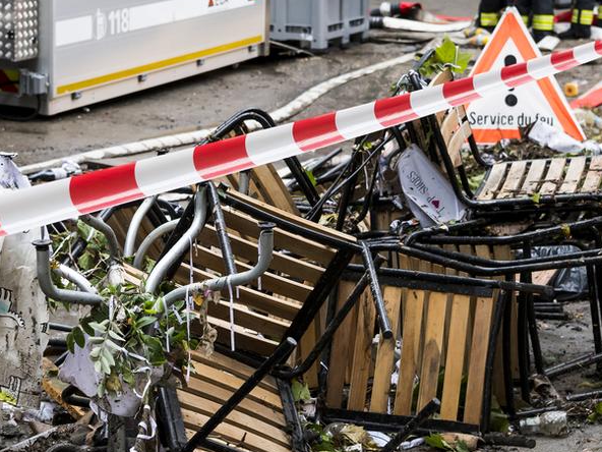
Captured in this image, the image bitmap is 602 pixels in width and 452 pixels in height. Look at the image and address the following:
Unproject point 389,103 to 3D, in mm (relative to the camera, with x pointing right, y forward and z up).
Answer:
(349, 5596, 481)

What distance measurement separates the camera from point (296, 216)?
5.03 m

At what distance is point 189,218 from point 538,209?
1939mm

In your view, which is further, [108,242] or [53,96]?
[53,96]

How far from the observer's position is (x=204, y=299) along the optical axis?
414 cm

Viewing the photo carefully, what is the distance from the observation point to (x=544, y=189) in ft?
20.8

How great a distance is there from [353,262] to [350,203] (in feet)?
3.05

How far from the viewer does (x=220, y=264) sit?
4.92m

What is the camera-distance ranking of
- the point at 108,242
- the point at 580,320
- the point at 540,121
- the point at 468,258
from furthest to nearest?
1. the point at 540,121
2. the point at 580,320
3. the point at 468,258
4. the point at 108,242

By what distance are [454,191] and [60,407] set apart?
1893 mm

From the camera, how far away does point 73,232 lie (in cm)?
433

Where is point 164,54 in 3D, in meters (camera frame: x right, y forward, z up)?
(-1.21, 12.49, 1.51)

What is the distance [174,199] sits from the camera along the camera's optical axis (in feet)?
18.9

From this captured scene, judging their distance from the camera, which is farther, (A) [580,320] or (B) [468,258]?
(A) [580,320]

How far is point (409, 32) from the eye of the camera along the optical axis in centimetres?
1586

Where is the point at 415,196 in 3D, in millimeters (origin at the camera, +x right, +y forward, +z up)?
(468, 5832, 119)

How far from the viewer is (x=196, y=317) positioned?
4.02 meters

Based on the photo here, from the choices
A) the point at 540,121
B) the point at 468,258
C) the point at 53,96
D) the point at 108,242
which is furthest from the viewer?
the point at 53,96

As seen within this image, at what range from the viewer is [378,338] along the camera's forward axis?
16.7 ft

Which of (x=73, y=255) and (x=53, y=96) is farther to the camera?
(x=53, y=96)

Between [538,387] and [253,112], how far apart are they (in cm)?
156

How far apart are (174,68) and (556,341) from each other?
7077 millimetres

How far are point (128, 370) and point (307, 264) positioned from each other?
127cm
